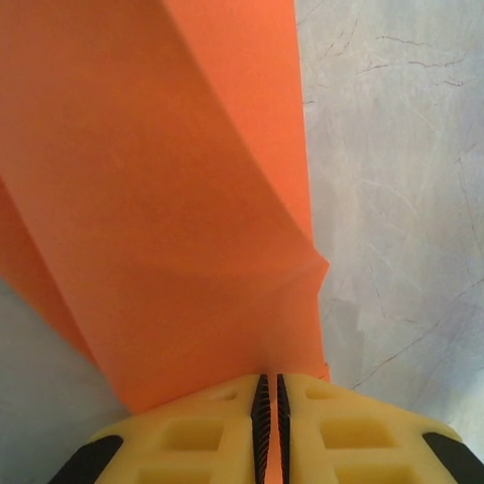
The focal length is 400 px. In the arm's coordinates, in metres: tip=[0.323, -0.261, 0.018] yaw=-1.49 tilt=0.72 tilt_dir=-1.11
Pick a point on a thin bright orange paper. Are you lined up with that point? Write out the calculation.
Thin bright orange paper: at (129, 178)
Where the gripper would land if lowered vertically: (267, 391)
Offset right in the image ≈ -0.029 m
Offset up in the image ≈ 0.051 m
Image right, in the arm's axes = (cos(yaw), sin(yaw)) = (cos(-1.49), sin(-1.49)) = (0.081, -0.997)
Image up, in the arm's axes = (-sin(yaw), cos(yaw)) = (0.997, 0.081)
Move = offset right · image right + offset up · image up = -0.029 · (0.081, -0.997) + 0.051 · (0.997, 0.081) = (0.048, 0.033) m
New position = tip + move = (0.323, -0.261) + (0.048, 0.033) = (0.371, -0.228) m
Length of the move = √(0.048² + 0.033²) = 0.058 m
Lined up (within 0.02 m)? 0.058 ≥ 0.02, so no
